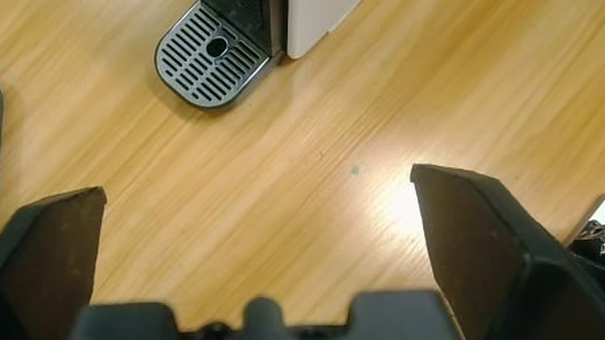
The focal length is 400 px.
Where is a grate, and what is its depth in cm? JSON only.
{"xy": [208, 62], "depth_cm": 34.0}
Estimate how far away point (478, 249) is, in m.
0.091
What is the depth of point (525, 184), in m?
0.337
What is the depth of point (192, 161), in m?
0.354
